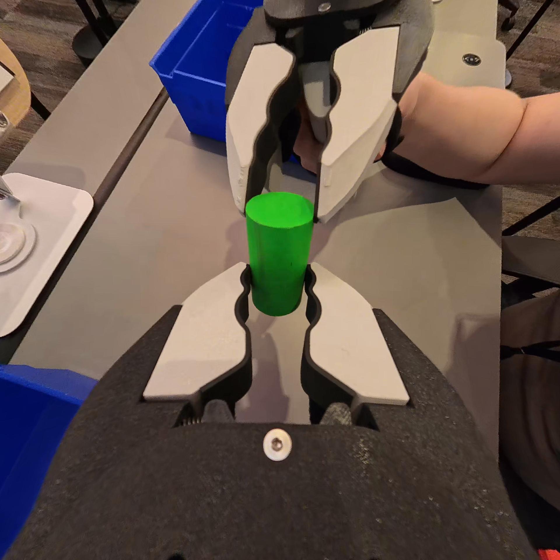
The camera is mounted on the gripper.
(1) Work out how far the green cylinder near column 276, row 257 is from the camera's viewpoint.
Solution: Approx. 107 millimetres
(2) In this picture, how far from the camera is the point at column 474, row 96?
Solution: Approx. 264 millimetres
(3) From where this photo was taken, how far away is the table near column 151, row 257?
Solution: Approx. 329 millimetres
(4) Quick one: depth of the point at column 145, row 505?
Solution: Approx. 41 millimetres
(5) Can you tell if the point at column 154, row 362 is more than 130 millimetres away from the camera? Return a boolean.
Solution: False
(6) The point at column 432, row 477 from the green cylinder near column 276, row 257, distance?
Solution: Approx. 84 millimetres
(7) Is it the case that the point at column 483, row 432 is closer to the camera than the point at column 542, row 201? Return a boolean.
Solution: True
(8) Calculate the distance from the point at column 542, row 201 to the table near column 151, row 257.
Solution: Approx. 1766 millimetres
